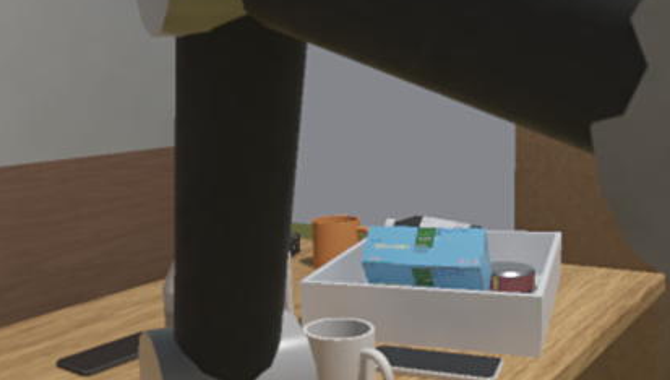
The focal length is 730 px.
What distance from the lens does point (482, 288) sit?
105.2 cm

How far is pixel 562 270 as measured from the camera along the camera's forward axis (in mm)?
1312

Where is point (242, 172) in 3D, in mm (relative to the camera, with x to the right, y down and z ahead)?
(-56, -10, 438)

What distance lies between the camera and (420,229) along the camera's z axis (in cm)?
108.6

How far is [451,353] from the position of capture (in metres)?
0.886

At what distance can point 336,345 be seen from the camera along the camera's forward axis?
0.697 metres

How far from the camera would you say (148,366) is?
0.531 m

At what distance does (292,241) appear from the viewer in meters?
1.482

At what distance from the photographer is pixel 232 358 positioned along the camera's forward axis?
493 mm

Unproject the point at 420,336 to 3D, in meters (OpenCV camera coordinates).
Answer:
(0.106, 0.186, 0.933)

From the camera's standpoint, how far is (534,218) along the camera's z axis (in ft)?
7.976
